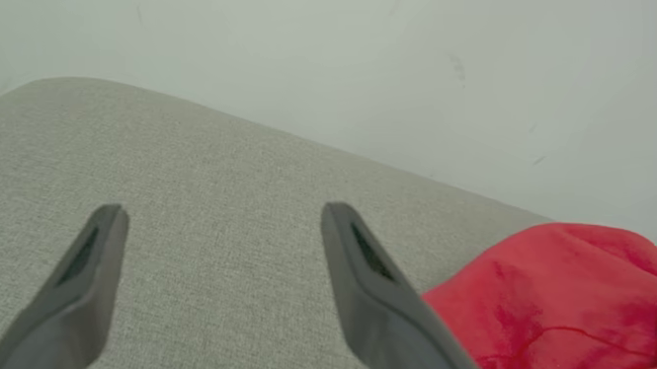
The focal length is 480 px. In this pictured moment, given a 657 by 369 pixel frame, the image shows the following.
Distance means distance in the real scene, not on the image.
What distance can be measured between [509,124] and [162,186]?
534 millimetres

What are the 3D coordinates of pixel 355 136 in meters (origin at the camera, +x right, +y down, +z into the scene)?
(0.035, -0.069, 0.715)

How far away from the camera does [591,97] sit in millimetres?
702

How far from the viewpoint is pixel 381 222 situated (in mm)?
380

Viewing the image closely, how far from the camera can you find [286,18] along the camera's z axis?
0.640m

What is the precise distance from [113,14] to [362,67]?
354 mm

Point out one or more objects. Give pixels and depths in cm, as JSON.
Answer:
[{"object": "Garment", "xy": [567, 288], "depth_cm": 27.4}]

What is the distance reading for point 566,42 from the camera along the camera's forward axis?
0.671 metres

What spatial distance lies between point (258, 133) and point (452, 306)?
25.2 centimetres

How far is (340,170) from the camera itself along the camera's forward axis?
448mm

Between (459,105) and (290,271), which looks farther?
(459,105)

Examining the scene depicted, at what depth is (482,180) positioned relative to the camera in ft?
2.462

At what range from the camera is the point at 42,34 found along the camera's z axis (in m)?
0.638

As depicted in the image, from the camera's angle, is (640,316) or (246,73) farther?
(246,73)

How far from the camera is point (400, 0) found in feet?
2.093

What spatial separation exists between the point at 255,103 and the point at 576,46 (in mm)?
409

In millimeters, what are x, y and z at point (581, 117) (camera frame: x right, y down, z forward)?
(323, -88, 714)

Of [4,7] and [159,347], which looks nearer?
[159,347]
